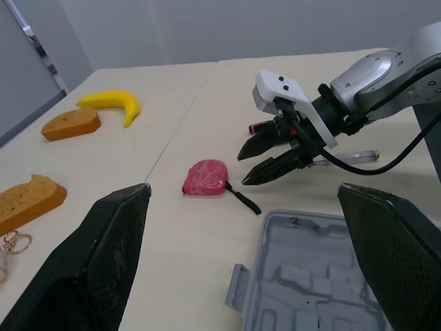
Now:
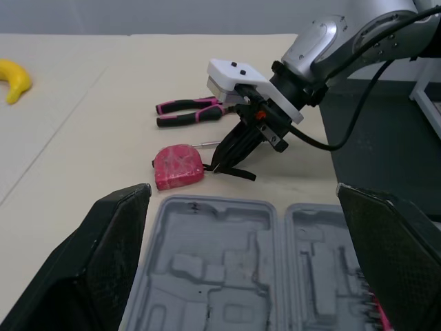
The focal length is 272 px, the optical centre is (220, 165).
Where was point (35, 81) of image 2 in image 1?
[143, 106]
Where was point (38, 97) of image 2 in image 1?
[146, 120]
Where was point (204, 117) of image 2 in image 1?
hidden
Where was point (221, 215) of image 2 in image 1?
[323, 231]
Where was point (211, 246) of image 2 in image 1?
[315, 260]
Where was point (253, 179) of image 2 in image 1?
hidden
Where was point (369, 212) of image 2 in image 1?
on the gripper
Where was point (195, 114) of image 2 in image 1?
hidden
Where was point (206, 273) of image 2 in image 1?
[313, 285]
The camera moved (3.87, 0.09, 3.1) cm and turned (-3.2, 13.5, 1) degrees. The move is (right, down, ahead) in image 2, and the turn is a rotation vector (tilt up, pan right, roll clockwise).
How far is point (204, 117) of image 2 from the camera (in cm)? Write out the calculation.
Same point in image 1: hidden, so can't triangulate
Estimated depth ≈ 39.6 cm
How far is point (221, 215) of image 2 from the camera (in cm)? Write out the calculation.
Same point in image 1: (323, 231)
Lens distortion: small
Without the rotation = (323, 231) rotated by (3.2, -13.5, -1) degrees = (255, 211)
Disparity in x = 255 − 221 = 34 px
Pixels from centre = 255 − 220 = 35 px
Depth = (focal length × move right − pixels from centre × move ahead) / disparity = (272 × 3.87 − 35 × 3.1) / 34 = (1052.64 − 108.5) / 34 = 944.14 / 34 = 27.8 cm
